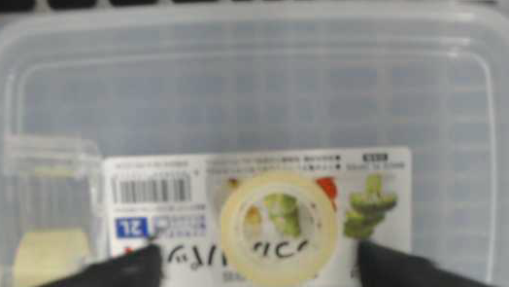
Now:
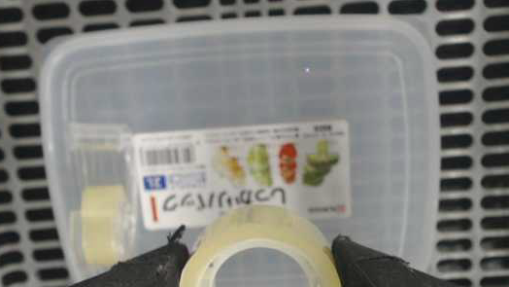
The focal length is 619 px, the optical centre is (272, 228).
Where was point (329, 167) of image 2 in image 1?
[383, 213]
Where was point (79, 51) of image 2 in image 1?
[32, 37]
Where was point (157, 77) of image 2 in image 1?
[142, 78]
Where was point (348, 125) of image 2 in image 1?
[411, 155]
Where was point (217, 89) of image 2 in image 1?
[226, 98]
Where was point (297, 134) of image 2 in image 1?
[339, 165]
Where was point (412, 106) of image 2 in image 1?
[502, 130]
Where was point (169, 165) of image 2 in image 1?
[153, 204]
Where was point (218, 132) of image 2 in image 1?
[225, 159]
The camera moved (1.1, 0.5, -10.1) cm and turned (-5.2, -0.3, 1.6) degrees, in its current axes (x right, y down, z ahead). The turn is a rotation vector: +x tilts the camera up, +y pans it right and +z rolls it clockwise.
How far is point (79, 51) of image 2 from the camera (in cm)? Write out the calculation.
Same point in image 1: (32, 37)
Lens distortion: small
Corrected for the turn = (32, 37) rotated by (5.2, 0.3, -1.6) degrees = (22, -19)
Parallax in y = -19 - 51 = -70 px
Pixels from centre = -19 - 228 = -247 px
Depth = (focal length * move down - pixels from centre * move ahead) / parallax = (619 * 0.5 - (-247) * (-10.1)) / (-70) = (309.5 - 2494.7) / (-70) = -2185.2 / (-70) = 31.2 cm
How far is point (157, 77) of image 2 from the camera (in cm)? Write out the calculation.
Same point in image 1: (142, 78)
Lens distortion: small
Corrected for the turn = (142, 78) rotated by (5.2, 0.3, -1.6) degrees = (137, 21)
Parallax in y = 21 - 77 = -56 px
Pixels from centre = 21 - 228 = -207 px
Depth = (focal length * move down - pixels from centre * move ahead) / parallax = (619 * 0.5 - (-207) * (-10.1)) / (-56) = (309.5 - 2090.7) / (-56) = -1781.2 / (-56) = 31.8 cm
